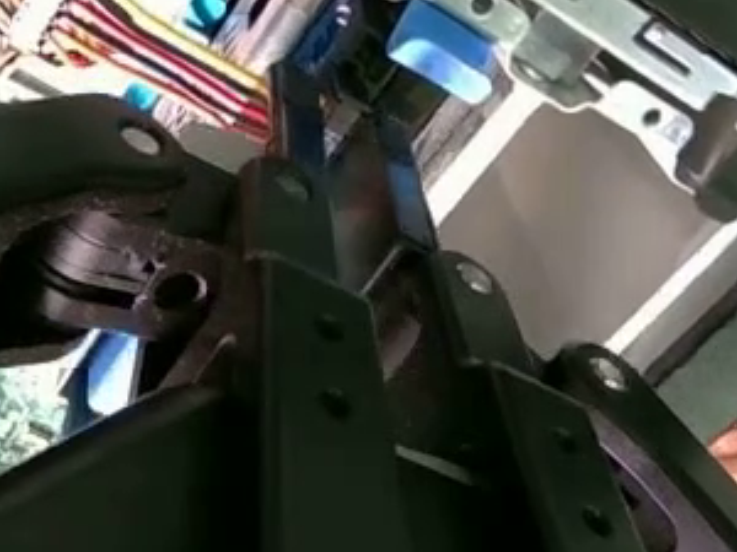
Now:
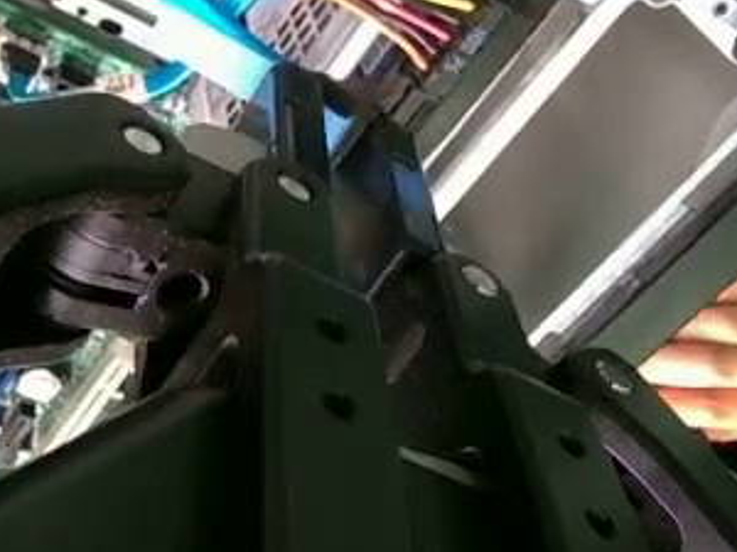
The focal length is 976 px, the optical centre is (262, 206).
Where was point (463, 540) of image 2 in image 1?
on the gripper
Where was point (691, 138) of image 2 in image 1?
[639, 277]
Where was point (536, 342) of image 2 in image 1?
hidden
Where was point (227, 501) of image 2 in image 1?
on the gripper
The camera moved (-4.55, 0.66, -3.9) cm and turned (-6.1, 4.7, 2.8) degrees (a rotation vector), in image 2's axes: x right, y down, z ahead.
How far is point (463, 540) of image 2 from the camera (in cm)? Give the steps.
In image 1: it moves with the camera, so can't triangulate
Depth by eye ≈ 8.6 cm
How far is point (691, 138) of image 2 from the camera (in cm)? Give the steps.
In image 1: (639, 277)
Lens distortion: small
Corrected for the turn = (639, 277) rotated by (6.1, -4.7, -2.8) degrees = (550, 156)
Parallax in x = 550 - 691 = -141 px
Pixels from centre = 550 - 262 = 288 px
Depth = (focal length · move right - pixels from centre · move ahead) / parallax = (976 · (-4.55) - 288 · (-3.9)) / (-141) = (-4440.8 - (-1123.2)) / (-141) = -3317.6 / (-141) = 23.5 cm
